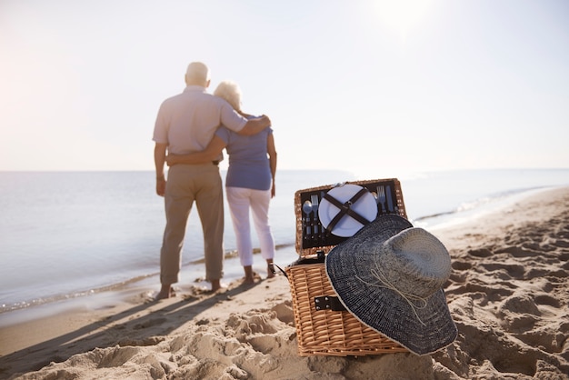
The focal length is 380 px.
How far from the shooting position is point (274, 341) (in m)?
2.33

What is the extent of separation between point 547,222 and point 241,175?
5754mm

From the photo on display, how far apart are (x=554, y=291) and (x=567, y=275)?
0.54 m

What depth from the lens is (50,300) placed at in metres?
4.13

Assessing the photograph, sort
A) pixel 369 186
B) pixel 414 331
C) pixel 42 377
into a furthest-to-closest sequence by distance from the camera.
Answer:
pixel 369 186 > pixel 42 377 > pixel 414 331

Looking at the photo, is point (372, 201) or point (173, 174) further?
point (173, 174)

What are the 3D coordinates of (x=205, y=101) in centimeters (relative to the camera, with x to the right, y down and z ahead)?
(-77, -87, 377)

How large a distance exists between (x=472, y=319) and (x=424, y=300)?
1068 millimetres

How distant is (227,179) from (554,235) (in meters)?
4.69

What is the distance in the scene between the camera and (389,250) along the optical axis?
1.77 meters

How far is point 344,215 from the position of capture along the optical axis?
2.54 metres

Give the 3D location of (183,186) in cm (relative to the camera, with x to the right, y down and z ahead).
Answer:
(-101, -3, 382)

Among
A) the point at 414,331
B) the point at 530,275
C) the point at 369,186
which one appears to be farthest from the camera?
the point at 530,275

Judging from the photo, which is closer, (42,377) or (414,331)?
(414,331)

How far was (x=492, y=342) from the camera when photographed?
230 centimetres

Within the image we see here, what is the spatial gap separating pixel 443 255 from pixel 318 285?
0.64 metres

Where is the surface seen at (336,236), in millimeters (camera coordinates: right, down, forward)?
(348, 311, 2553)

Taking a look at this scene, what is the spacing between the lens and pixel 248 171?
4.21m

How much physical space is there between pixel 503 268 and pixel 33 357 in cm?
424

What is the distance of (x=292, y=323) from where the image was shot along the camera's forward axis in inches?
112

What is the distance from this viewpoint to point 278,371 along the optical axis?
6.47ft

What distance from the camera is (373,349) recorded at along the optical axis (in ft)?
6.26

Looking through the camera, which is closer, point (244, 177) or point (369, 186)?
point (369, 186)
